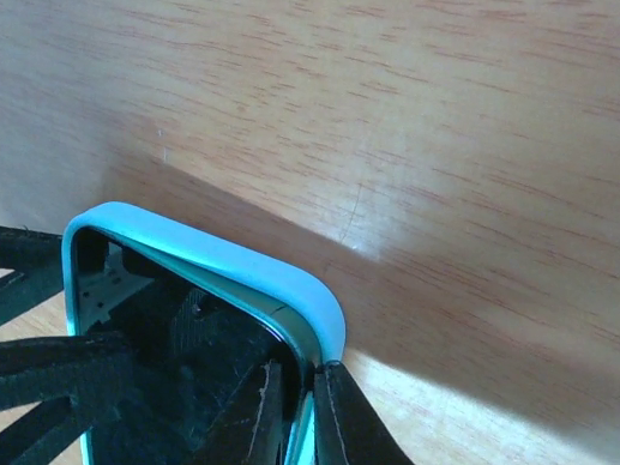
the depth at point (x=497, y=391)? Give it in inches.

3.7 in

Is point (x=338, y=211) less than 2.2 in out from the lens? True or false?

false

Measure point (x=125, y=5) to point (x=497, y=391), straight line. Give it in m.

0.116 m

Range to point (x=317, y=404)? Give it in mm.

83 mm

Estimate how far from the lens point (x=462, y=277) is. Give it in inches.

3.5 in

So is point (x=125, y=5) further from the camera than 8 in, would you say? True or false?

false

